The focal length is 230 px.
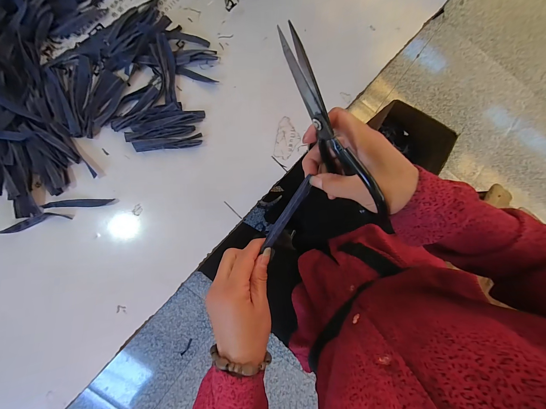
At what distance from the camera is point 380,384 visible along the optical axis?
0.667 ft

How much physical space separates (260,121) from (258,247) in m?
0.176

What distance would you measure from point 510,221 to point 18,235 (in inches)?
22.00

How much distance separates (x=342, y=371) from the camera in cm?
24.0

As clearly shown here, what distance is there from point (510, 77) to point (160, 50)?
1.686 m

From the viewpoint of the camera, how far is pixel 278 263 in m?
0.582

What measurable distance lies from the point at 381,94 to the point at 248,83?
1061 millimetres

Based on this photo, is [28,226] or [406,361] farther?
[28,226]

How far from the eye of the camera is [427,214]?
0.213 m

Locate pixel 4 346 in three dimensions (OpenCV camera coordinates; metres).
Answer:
(-0.348, 0.184, 0.303)

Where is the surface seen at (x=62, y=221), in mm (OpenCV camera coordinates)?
(-275, 22, 305)

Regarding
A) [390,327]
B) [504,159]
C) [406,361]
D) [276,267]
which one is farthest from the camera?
[504,159]

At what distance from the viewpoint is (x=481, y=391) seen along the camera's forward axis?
0.546 ft

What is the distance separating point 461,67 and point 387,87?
1.387 feet

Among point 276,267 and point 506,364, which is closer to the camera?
point 506,364

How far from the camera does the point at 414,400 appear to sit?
18.4cm

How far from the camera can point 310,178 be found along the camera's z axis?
249 millimetres

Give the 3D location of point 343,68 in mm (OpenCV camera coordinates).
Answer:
(101, -197, 337)

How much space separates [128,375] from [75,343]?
101.7 centimetres

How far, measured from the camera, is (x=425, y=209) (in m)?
0.211

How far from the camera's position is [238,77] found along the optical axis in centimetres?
32.3

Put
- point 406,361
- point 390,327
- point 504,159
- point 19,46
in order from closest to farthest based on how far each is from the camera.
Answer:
point 406,361 → point 390,327 → point 19,46 → point 504,159

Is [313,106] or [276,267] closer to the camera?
[313,106]
